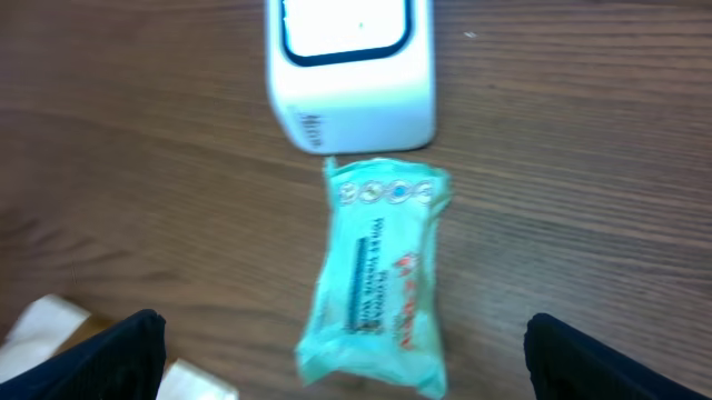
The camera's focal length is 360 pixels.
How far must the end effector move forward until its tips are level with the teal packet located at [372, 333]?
about 2.7 inches

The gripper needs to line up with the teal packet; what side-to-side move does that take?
0.4 inches right

